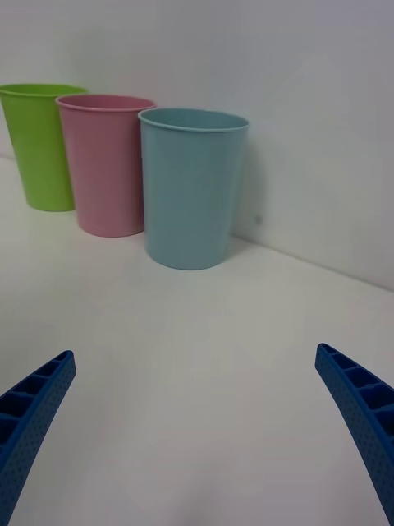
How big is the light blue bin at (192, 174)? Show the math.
Actual size ≈ 26.5 cm
Edge pixels: (193, 109), (193, 269)
Apparent size = 269 − 109 = 160 px
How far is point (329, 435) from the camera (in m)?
0.318
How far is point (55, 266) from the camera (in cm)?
51.7
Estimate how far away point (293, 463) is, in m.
0.293
